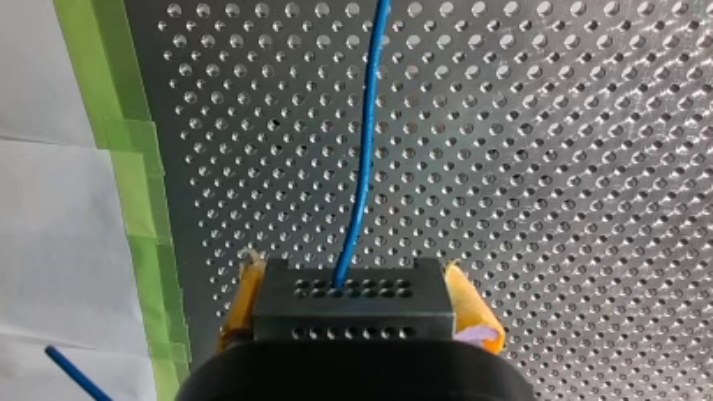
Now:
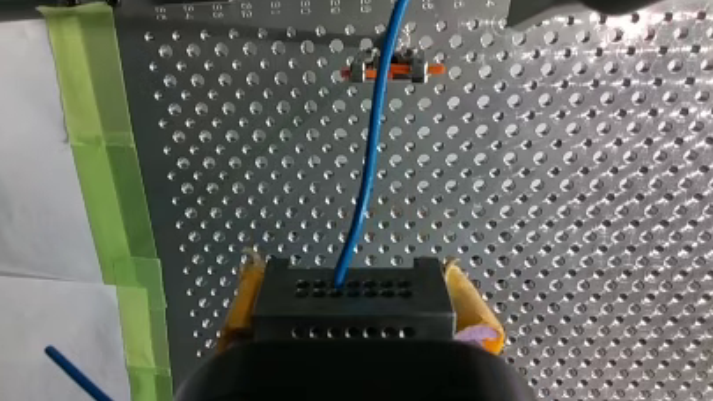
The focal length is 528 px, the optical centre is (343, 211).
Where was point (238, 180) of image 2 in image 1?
[237, 32]
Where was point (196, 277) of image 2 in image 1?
[194, 142]
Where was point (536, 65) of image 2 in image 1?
out of view
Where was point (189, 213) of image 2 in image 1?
[184, 71]
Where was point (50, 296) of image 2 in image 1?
[42, 161]
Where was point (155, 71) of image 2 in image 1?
out of view
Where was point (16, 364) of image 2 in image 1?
[15, 233]
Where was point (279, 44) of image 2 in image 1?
out of view
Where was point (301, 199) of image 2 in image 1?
[307, 56]
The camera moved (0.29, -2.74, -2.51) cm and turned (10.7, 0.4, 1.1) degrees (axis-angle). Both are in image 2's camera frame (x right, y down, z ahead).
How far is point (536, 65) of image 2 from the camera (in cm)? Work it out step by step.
Same point in image 1: out of view, so can't triangulate
Depth by eye: about 35.2 cm
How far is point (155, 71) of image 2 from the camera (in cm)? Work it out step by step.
Same point in image 1: out of view, so can't triangulate
Depth by eye: about 37.7 cm
